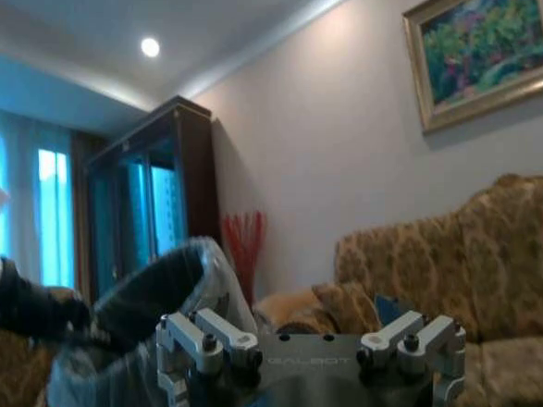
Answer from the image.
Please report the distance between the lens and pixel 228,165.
2.87 m.
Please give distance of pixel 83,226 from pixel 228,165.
1.93 m.
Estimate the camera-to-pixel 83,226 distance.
3.53 m.
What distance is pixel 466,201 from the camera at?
1.79 m.
